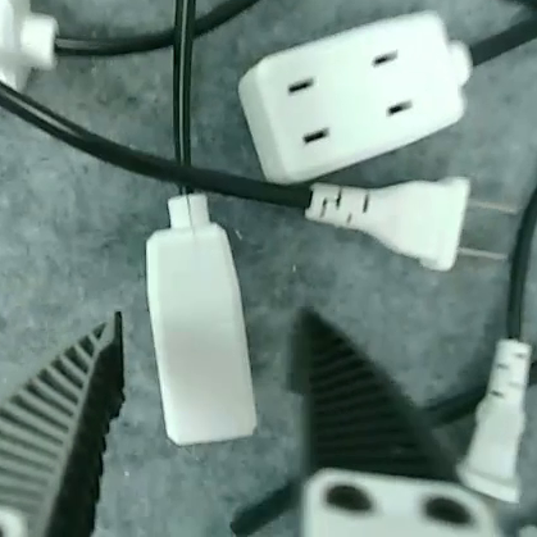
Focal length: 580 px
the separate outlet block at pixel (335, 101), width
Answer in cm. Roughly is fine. It measures about 3 cm.
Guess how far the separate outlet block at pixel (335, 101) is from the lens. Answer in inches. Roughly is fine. About 5 in from the camera.
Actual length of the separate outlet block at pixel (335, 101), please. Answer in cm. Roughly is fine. Around 5 cm long.
